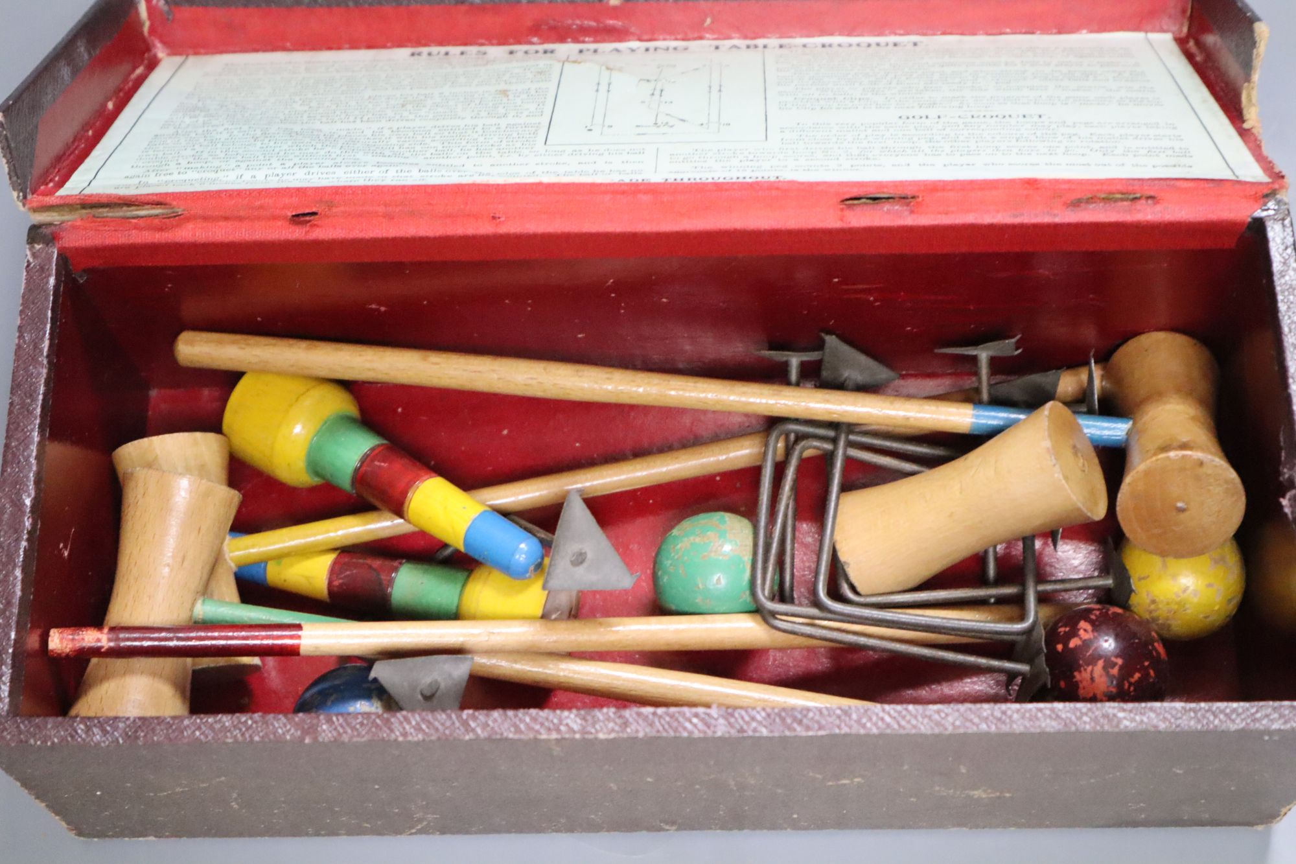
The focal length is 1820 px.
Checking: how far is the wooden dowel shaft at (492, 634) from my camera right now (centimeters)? about 42.9 cm
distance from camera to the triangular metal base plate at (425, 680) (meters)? about 0.420 m
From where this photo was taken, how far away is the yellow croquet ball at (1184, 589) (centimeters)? about 43.9 cm
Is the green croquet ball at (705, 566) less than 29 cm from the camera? no
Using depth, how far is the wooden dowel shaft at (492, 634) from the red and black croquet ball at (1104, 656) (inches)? about 5.6 in
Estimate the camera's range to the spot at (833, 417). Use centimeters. about 45.3 cm
